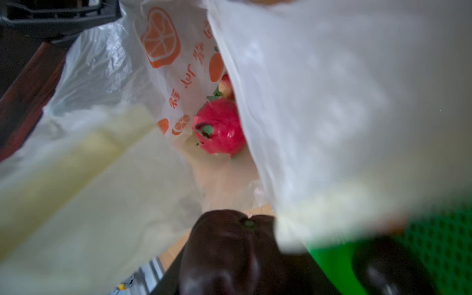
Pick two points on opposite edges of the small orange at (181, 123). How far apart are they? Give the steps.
True size ≈ 3.8 cm
Edge pixels: (173, 134), (188, 115)
Apparent size = √((188 - 173)² + (134 - 115)²) = 24 px
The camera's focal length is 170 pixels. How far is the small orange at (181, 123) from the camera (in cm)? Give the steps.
Distance from the camera = focal length × true size / apparent size = 170 × 3.8 / 24 = 26.9 cm
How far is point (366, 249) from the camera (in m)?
0.165
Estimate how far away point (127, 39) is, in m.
0.143
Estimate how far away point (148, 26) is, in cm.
15.7
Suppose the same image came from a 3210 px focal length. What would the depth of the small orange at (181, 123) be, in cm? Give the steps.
Distance from the camera = focal length × true size / apparent size = 3210 × 3.8 / 24 = 508.2 cm
